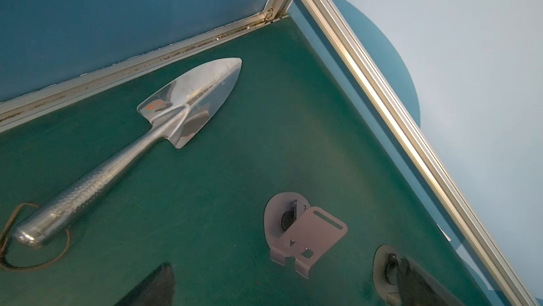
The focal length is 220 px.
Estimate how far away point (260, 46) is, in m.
0.39
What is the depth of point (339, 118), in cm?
43.6
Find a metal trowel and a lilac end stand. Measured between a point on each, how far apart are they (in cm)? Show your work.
Metal trowel: at (146, 139), depth ≈ 24.9 cm
Lilac end stand: at (303, 235), depth ≈ 25.7 cm
Offset in the image plane ≈ 20.5 cm
Depth offset = 25.7 - 24.9 = 0.8 cm
Straight-line distance = √(offset in the image plane² + depth offset²) = √(20.5² + 0.8²) = 20.5 cm
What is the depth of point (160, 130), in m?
0.26
